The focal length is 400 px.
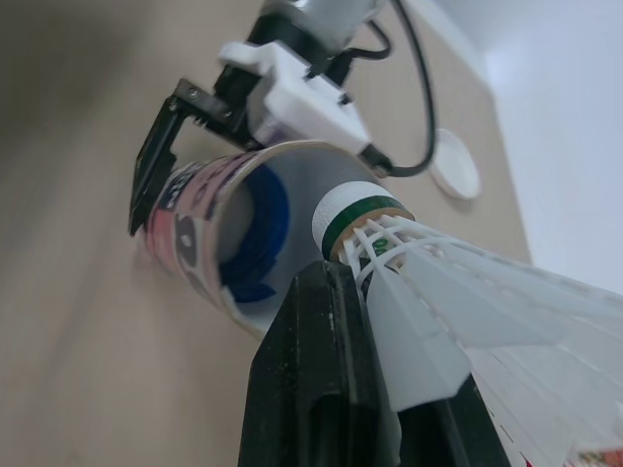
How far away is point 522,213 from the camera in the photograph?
646mm

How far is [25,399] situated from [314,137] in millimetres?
174

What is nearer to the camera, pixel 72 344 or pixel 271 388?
pixel 271 388

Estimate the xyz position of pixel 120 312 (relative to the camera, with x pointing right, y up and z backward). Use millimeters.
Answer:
(-105, -43, -216)

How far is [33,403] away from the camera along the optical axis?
0.584 ft

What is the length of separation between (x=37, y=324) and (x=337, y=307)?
18.6cm

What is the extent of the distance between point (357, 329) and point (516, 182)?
0.70 meters

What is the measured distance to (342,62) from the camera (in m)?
0.24

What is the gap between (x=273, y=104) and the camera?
151mm

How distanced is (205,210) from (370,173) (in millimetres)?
56

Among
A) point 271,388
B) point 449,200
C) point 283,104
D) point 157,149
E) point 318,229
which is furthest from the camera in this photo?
point 449,200

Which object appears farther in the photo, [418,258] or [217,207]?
[217,207]

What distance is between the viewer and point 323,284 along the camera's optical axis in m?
0.07

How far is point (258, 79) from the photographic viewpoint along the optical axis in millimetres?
191

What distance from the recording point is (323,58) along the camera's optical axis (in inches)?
8.78

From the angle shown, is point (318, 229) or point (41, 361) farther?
point (41, 361)

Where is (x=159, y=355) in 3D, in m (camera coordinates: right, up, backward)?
(-0.085, -0.068, -0.220)

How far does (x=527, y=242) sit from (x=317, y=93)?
579 millimetres

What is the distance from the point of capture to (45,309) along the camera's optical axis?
0.638 ft

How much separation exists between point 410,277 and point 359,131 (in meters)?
0.10

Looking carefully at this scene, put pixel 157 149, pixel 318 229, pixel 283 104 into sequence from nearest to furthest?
pixel 318 229 → pixel 283 104 → pixel 157 149

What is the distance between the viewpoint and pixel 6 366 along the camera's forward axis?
17.7cm

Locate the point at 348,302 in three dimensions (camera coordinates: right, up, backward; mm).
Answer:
(7, -12, -70)
